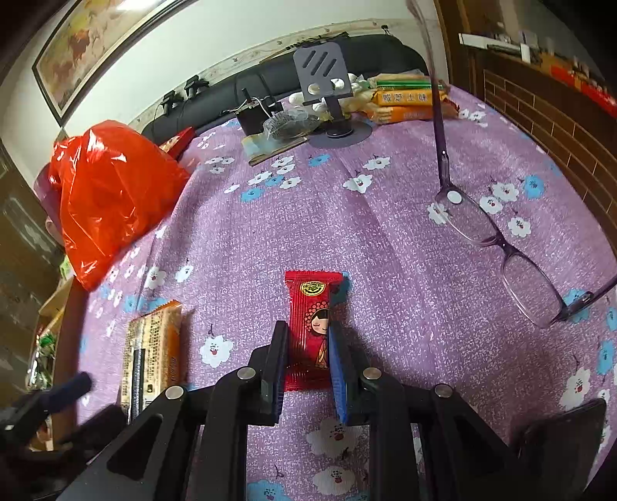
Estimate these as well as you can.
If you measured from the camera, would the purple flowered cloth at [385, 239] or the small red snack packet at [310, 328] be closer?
the small red snack packet
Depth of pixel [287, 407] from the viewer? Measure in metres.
0.112 m
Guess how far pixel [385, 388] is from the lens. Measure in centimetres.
7.1 cm
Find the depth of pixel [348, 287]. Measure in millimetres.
141 mm
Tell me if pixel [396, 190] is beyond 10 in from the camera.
no
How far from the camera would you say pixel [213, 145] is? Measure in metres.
0.400 m
